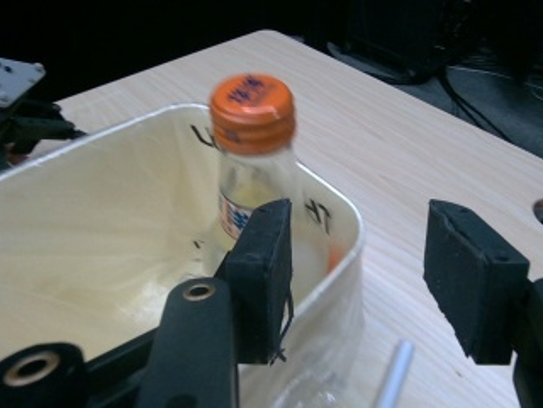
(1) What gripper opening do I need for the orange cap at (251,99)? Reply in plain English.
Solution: The real-world width of the orange cap at (251,99) is close to 1.0 inches.
